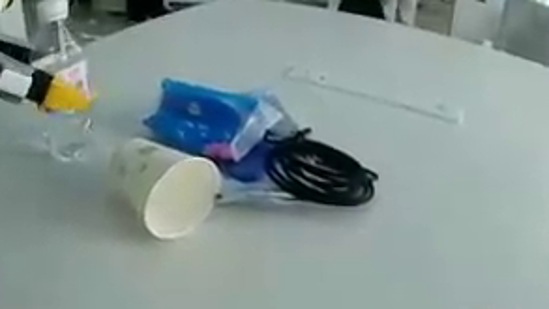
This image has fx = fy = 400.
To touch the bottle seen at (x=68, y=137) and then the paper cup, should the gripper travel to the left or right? Right.
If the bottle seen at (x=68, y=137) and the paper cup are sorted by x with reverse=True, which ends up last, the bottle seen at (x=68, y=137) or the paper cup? The bottle.
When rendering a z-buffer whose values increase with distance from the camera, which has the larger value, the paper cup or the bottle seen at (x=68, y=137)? The bottle.
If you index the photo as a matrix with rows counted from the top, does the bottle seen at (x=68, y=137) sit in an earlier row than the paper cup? Yes.
